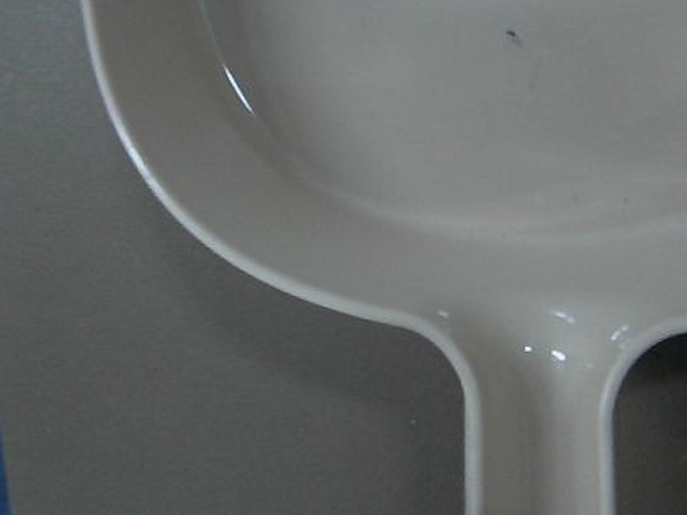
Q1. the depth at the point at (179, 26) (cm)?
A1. around 22.1 centimeters

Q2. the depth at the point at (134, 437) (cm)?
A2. around 24.8 centimeters

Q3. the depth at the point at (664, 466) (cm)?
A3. around 20.7 centimeters

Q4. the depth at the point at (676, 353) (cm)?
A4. around 20.3 centimeters

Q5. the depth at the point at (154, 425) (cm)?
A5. around 24.5 centimeters

